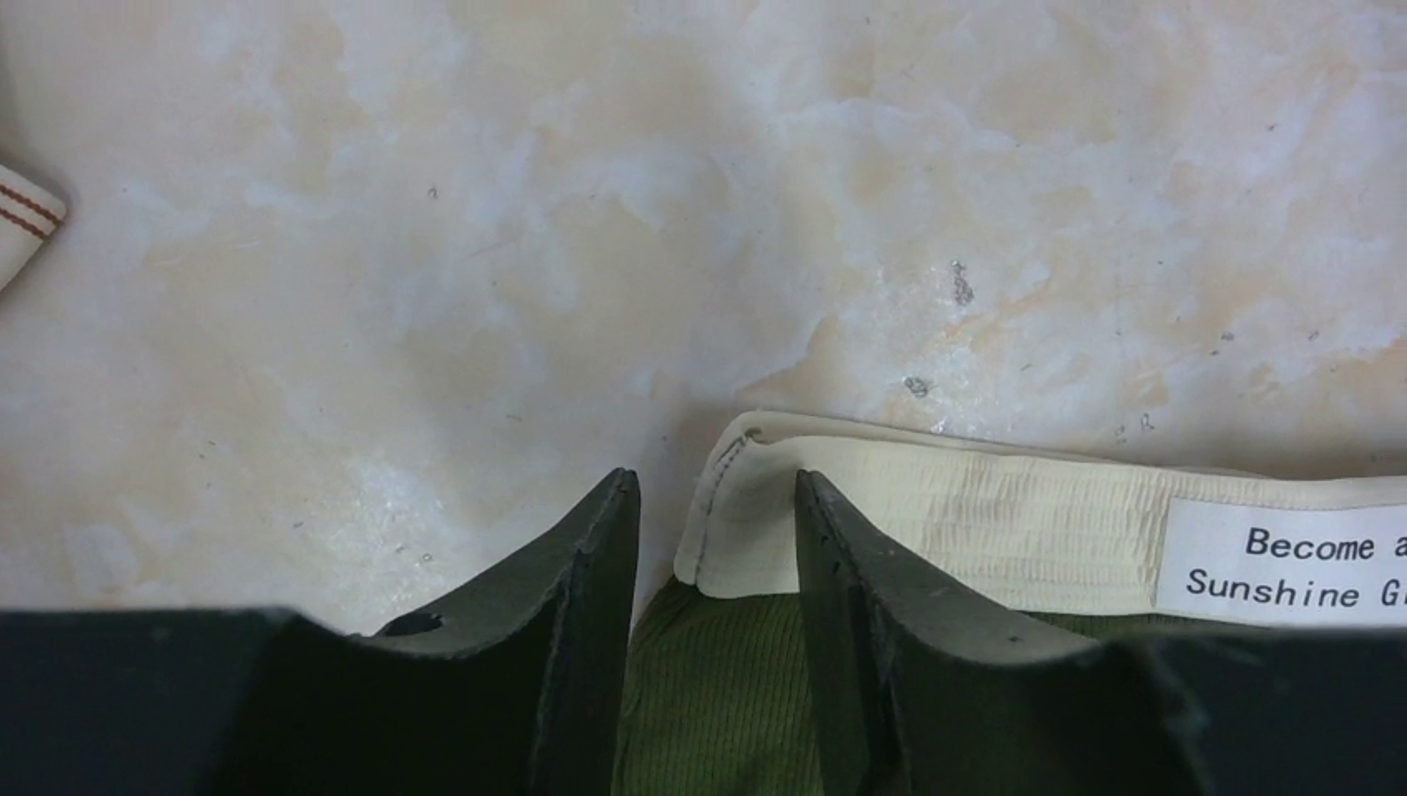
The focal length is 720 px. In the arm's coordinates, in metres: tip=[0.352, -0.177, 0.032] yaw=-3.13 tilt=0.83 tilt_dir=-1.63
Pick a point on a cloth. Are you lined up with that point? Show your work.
Cloth: at (1037, 523)
Spot straight below the gripper: (712, 485)
Gap right in the picture ≈ 0.077 m
Gap up in the picture ≈ -0.011 m
Picture right, in the arm's axes = (cos(yaw), sin(yaw)) = (cos(-3.13), sin(-3.13)) = (-1.000, -0.012)
Picture up, in the arm's axes = (-sin(yaw), cos(yaw)) = (0.012, -1.000)
Move = gap right × picture right + gap up × picture up = 0.077 × (-1.000, -0.012) + (-0.011) × (0.012, -1.000) = (-0.077, 0.010) m
Goal = tip + move = (0.352, -0.177) + (-0.077, 0.010) = (0.275, -0.167) m
Length of the move = √((-0.077)² + 0.010²) = 0.078 m
Lined up (within 0.02 m)? 0.078 ≥ 0.02, so no
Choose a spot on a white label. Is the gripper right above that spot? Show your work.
White label: at (1263, 564)
Spot straight below the gripper: (712, 485)
Gap right in the picture ≈ 0.121 m
Gap up in the picture ≈ -0.017 m
Picture right, in the arm's axes = (cos(yaw), sin(yaw)) = (cos(-3.13), sin(-3.13)) = (-1.000, -0.012)
Picture up, in the arm's axes = (-sin(yaw), cos(yaw)) = (0.012, -1.000)
Move = gap right × picture right + gap up × picture up = 0.121 × (-1.000, -0.012) + (-0.017) × (0.012, -1.000) = (-0.121, 0.016) m
Goal = tip + move = (0.352, -0.177) + (-0.121, 0.016) = (0.231, -0.161) m
Length of the move = √((-0.121)² + 0.016²) = 0.122 m
Lined up (within 0.02 m)? 0.122 ≥ 0.02, so no
